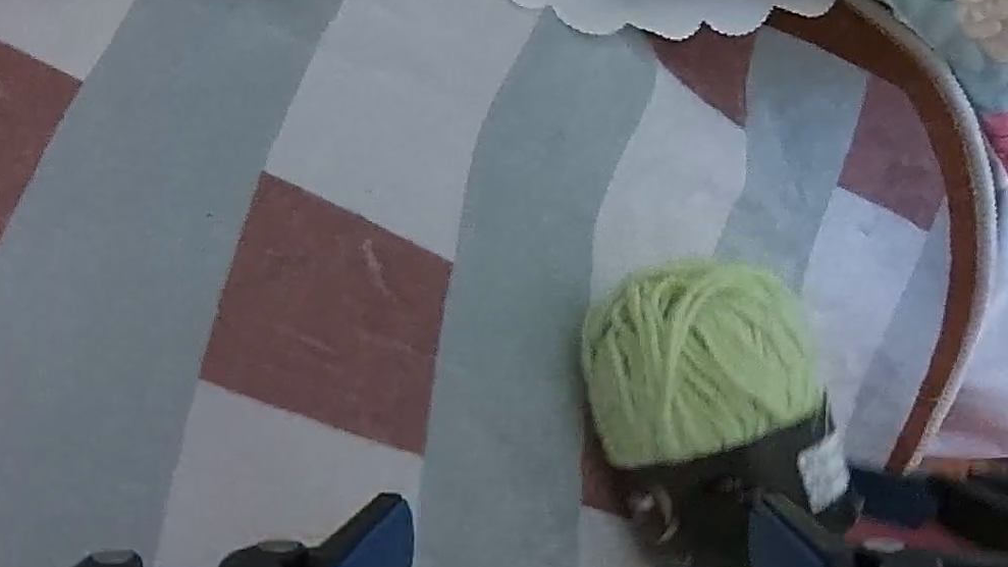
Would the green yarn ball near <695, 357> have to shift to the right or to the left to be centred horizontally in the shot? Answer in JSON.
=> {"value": "left"}
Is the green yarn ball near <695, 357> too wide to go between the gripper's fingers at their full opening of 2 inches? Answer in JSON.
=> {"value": true}
